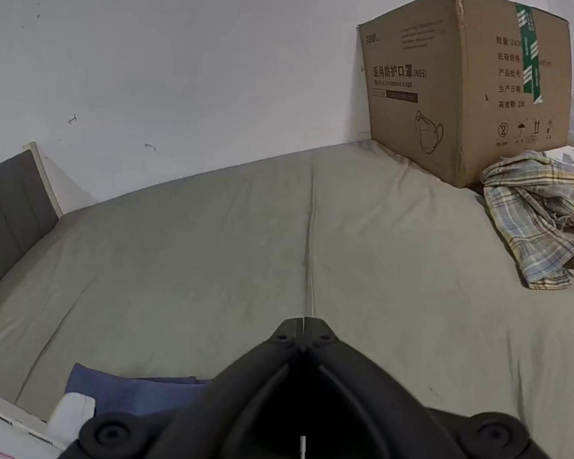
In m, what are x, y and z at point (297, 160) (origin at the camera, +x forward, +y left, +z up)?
(0.994, -0.037, 0.251)

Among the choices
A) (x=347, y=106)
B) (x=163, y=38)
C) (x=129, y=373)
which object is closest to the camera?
(x=129, y=373)

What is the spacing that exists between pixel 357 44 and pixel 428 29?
491 millimetres

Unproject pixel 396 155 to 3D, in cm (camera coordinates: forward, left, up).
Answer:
(87.4, -37.1, 25.0)

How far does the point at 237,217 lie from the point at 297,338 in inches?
23.35

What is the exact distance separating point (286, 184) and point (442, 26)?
0.602 metres

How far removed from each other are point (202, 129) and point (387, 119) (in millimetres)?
712

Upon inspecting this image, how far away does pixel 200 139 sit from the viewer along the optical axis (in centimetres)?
104.0

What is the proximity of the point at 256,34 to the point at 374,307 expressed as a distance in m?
1.011

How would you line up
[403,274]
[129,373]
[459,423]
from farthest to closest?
[403,274], [129,373], [459,423]

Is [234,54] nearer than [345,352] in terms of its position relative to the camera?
No

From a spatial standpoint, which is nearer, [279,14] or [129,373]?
[129,373]

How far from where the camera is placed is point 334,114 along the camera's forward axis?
1.068 metres

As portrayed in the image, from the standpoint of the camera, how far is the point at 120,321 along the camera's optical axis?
1.354 ft

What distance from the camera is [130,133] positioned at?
97.9 centimetres

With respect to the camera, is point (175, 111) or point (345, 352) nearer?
point (345, 352)

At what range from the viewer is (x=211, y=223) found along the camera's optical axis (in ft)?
2.210

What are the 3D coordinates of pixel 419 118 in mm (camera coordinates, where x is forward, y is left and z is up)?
(711, -388, 323)

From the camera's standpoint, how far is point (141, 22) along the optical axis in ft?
2.526

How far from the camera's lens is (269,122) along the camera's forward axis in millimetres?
1050

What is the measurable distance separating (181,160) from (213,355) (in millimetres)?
918

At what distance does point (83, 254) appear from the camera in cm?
65.0

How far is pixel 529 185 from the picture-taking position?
40.5 centimetres
